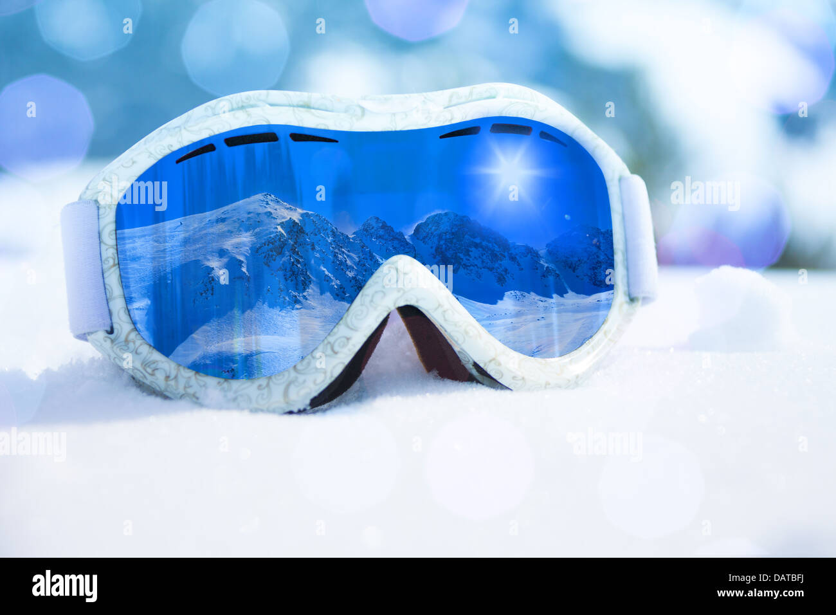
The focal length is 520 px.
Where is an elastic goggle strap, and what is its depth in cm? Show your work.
Pixel: (84, 269)
Endpoints: (78, 201), (86, 338)
Size in the image = sqrt((86 - 78)**2 + (338 - 201)**2) = 137 px
Real size ~ 4.3 cm
Depth = focal length * real size / size in the image = 520 * 4.3 / 137 = 16.3 cm
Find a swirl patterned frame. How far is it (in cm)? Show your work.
Pixel: (381, 284)
Endpoints: (105, 264), (624, 230)
Size in the image = sqrt((624 - 105)**2 + (264 - 230)**2) = 520 px
Real size ~ 16.9 cm
Depth = focal length * real size / size in the image = 520 * 16.9 / 520 = 16.9 cm
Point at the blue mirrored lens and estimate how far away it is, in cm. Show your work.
Pixel: (347, 214)
Endpoints: (119, 255), (611, 221)
Size in the image = sqrt((611 - 119)**2 + (255 - 221)**2) = 493 px
Real size ~ 16.5 cm
Depth = focal length * real size / size in the image = 520 * 16.5 / 493 = 17.4 cm
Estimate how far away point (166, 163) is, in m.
0.171
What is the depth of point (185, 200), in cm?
17.1
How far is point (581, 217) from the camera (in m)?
0.190
